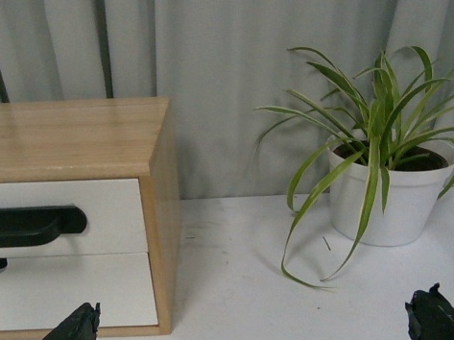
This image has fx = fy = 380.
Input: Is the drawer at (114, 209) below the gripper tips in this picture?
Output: No.
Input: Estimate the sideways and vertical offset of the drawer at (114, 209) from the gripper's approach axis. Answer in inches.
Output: Move 3.6 in left and 3.9 in down.
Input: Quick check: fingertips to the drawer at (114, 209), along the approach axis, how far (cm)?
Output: Close to 23.2 cm.
